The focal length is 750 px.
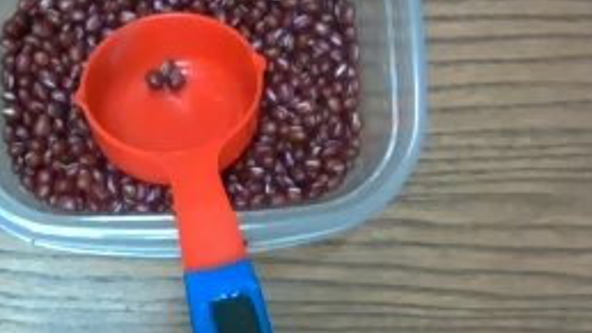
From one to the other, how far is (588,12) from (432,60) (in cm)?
7.3

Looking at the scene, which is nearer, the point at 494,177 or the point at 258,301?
the point at 258,301

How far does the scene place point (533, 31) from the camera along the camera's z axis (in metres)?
0.346

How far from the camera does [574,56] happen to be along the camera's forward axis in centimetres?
34.8

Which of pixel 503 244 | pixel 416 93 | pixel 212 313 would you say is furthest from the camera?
pixel 503 244

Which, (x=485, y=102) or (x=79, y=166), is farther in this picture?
(x=485, y=102)

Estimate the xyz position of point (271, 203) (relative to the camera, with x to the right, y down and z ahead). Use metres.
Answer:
(-0.010, 0.014, 0.281)

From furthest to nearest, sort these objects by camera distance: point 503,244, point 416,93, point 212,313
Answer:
point 503,244 > point 416,93 > point 212,313

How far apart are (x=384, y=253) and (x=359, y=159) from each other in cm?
5.6

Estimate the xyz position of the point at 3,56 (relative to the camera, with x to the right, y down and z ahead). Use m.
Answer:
(-0.108, -0.041, 0.270)

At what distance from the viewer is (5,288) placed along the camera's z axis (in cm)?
29.2

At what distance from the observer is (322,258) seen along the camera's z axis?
1.041ft

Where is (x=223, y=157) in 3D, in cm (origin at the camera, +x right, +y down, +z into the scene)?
(-2.5, -0.3, 25.5)

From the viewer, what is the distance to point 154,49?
0.910 feet

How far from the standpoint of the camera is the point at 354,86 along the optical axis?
0.289 meters

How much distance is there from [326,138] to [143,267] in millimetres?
92

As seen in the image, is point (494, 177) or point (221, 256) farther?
point (494, 177)

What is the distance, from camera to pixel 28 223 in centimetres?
22.7

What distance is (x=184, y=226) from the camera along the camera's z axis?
0.232m

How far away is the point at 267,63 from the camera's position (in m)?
0.290

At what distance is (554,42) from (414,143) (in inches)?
5.01

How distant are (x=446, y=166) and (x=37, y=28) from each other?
177mm

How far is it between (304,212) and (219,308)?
0.048m
